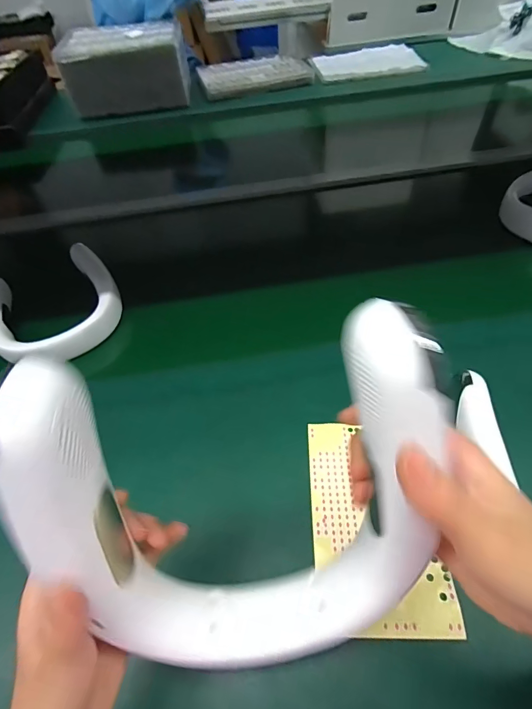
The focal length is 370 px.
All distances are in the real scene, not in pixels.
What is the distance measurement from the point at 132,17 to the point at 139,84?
0.314 metres

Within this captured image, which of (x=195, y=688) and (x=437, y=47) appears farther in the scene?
(x=437, y=47)

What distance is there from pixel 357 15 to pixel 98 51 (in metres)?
0.846

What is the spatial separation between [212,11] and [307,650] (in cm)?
174.2

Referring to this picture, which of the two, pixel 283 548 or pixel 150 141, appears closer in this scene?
pixel 283 548

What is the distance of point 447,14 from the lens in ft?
4.101

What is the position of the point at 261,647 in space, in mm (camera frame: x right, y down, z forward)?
(-3, 175, 223)

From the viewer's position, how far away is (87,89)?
1.054 m

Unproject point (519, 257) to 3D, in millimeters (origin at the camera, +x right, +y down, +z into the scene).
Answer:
(428, -164, 629)

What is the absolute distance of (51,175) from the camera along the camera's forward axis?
4.562 feet

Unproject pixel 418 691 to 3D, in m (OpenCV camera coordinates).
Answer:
(0.116, 0.257, 0.284)

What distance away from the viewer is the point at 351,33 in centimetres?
126.3

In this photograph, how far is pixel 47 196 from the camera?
1.458 m

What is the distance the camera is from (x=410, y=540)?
0.200m

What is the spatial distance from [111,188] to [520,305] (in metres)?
1.529

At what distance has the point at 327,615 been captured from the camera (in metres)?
0.223

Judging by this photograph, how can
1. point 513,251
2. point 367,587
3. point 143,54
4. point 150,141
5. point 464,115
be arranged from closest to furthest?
point 367,587 → point 513,251 → point 143,54 → point 150,141 → point 464,115

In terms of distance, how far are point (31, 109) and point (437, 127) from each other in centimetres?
142.7

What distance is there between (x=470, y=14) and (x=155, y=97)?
1.094 meters

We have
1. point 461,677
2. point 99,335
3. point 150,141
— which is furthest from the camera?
point 150,141

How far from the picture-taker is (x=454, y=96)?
53.80 inches

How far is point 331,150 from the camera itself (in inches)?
59.89

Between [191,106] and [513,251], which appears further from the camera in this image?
[191,106]
